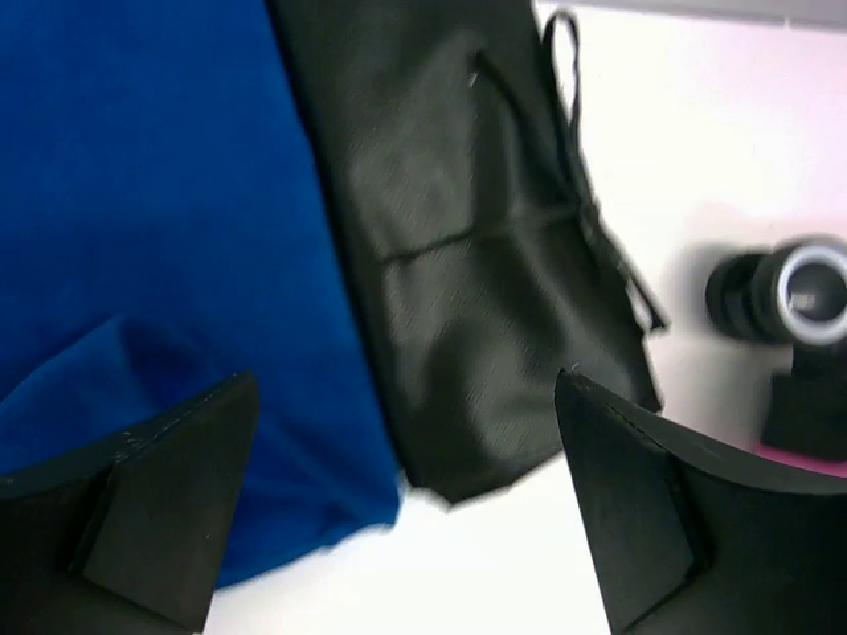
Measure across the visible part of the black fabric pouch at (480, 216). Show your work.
Actual span ≈ 11.6 cm
Edges: (342, 258), (588, 184)
Span in pixels = sqrt((588 - 342)^2 + (258 - 184)^2) = 257 px
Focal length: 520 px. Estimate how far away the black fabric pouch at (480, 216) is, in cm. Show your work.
Distance = focal length * actual span / span in pixels = 520 * 11.6 / 257 = 23.5 cm
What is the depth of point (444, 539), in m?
0.247
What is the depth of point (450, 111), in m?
0.218
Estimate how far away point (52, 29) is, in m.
0.193
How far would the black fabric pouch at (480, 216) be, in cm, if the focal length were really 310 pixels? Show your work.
Distance = focal length * actual span / span in pixels = 310 * 11.6 / 257 = 14.0 cm
